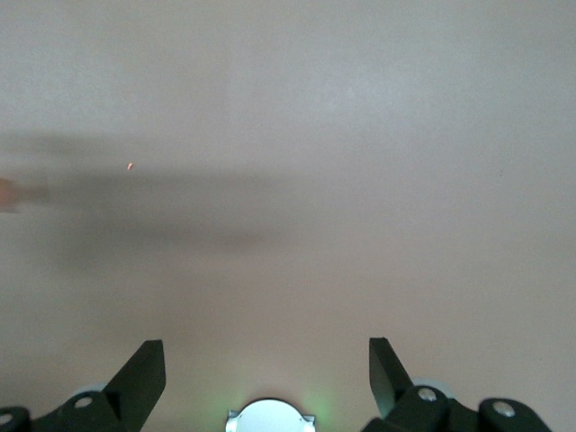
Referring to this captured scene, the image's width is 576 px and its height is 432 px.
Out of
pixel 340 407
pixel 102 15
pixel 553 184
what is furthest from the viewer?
pixel 340 407

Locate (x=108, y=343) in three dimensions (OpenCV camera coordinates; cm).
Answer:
(-37.0, 25.6, 70.2)

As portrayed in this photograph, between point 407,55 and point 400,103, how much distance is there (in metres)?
0.074

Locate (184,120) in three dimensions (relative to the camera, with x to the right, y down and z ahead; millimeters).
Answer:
(-178, -164, 586)

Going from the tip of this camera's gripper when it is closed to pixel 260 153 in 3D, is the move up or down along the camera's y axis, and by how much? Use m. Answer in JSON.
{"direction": "up", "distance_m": 0.169}

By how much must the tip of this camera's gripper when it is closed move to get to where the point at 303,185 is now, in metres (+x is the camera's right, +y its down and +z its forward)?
(0.034, -0.115, 0.444)

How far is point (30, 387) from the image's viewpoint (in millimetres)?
735

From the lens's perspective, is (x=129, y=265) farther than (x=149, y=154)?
Yes

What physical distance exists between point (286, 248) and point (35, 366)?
0.590 m

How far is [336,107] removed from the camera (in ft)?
1.881

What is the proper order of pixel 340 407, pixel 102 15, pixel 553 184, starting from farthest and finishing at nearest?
1. pixel 340 407
2. pixel 553 184
3. pixel 102 15

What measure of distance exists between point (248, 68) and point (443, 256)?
0.472m

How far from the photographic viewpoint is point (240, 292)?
2.177 feet

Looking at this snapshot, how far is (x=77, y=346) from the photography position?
70.7cm

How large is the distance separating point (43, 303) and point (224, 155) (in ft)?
1.557

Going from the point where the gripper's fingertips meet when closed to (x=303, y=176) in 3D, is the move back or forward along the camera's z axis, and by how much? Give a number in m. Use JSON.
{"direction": "forward", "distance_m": 0.441}

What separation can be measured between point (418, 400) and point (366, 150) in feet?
1.721

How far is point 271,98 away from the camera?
1.881ft

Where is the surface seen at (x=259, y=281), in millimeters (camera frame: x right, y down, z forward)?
(-58, 120, 657)

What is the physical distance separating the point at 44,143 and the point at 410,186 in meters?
0.643

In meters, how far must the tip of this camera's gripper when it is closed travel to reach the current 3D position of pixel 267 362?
0.587

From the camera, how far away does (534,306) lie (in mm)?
652

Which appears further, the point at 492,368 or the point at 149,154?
the point at 492,368

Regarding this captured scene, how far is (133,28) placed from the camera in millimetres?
553

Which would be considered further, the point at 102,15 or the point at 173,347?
the point at 173,347

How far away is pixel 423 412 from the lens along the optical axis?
96 millimetres

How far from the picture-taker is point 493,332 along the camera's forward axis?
0.668m
